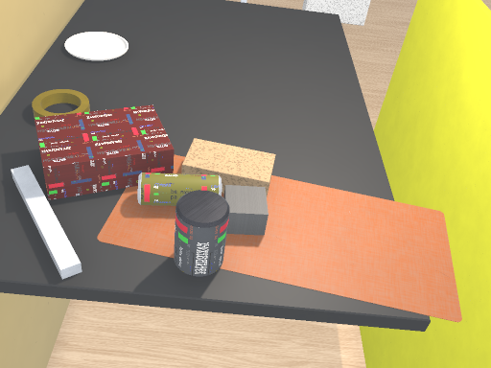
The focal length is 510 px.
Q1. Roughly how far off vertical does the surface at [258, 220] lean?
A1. Roughly 0 deg.

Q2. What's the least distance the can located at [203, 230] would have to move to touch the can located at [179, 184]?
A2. Roughly 6.3 cm.

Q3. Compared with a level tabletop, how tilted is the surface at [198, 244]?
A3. Roughly 90 deg.

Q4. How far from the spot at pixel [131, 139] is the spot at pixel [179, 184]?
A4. Roughly 12.4 cm.

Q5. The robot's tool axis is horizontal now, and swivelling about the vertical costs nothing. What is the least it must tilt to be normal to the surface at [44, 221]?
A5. Roughly 89 deg.

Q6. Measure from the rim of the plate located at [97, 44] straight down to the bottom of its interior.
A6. Roughly 1.0 cm.

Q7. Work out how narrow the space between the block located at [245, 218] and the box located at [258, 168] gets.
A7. Roughly 1.6 cm.

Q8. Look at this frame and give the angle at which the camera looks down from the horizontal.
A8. Roughly 40 deg.

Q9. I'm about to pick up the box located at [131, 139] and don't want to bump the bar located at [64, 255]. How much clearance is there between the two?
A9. Roughly 0.6 cm.

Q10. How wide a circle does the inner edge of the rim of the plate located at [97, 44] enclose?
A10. Roughly 14.0 cm.

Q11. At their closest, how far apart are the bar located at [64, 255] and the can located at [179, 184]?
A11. Roughly 12.3 cm.

